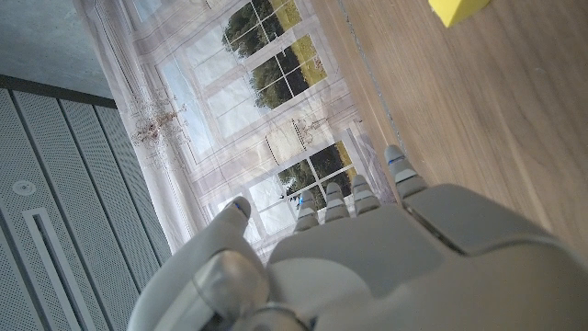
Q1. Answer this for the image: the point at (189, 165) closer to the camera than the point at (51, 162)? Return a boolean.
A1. true

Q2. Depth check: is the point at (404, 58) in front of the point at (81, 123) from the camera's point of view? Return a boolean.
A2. true

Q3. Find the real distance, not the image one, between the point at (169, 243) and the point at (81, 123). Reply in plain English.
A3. It comes to 1191 mm.

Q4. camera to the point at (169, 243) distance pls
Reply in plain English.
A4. Depth: 803 mm.

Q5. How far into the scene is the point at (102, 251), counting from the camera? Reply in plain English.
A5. It's roughly 1175 mm from the lens.

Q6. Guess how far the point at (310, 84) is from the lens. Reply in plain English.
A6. 676 mm.

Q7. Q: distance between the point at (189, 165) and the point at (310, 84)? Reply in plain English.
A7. Somewhere around 522 mm.

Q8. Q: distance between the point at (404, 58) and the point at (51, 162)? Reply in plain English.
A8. About 1712 mm.

